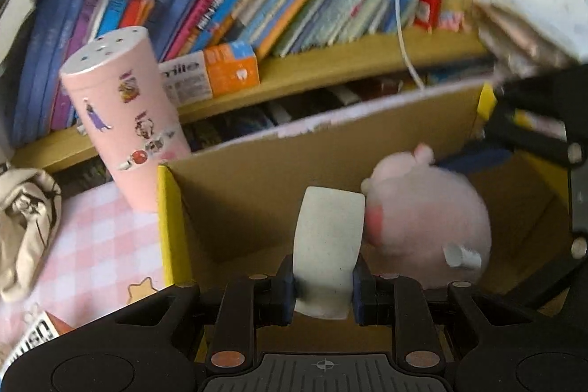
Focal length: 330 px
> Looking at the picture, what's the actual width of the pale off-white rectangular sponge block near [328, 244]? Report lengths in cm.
2.6 centimetres
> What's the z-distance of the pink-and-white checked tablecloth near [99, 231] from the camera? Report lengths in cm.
28.3 centimetres
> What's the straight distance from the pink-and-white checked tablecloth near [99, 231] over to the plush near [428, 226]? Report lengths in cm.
31.3 centimetres
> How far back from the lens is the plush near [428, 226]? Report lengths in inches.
6.1 inches
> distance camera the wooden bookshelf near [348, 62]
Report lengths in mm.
401 millimetres
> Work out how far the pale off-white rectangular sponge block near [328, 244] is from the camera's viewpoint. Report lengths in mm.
135 millimetres
